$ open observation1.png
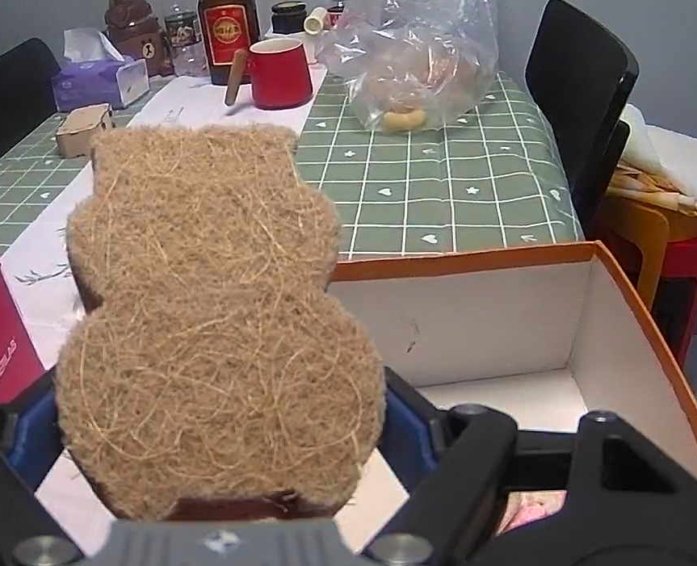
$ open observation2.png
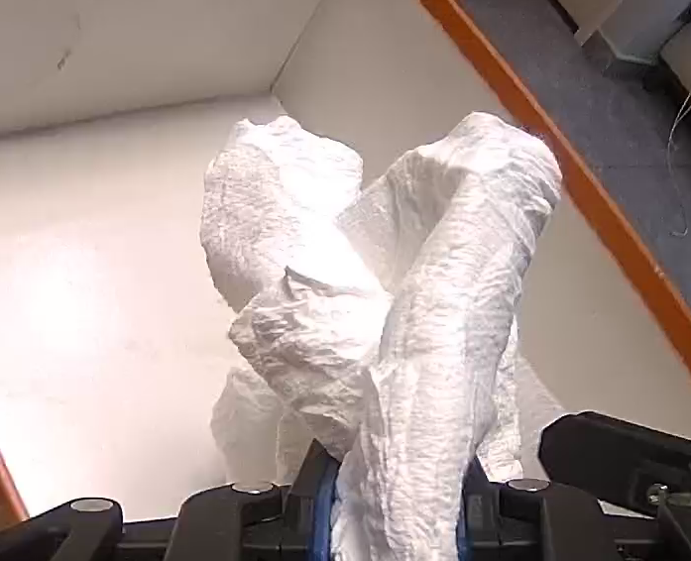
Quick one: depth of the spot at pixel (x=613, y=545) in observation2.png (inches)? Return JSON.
{"estimate_in": 3.2}

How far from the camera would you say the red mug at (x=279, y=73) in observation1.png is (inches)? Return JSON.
{"estimate_in": 33.5}

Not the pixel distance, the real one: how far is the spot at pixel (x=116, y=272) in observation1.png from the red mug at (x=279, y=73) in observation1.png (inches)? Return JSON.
{"estimate_in": 31.2}

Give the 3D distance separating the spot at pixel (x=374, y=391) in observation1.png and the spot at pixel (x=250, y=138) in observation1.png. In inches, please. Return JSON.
{"estimate_in": 3.0}

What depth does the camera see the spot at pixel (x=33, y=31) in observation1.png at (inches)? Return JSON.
{"estimate_in": 44.2}

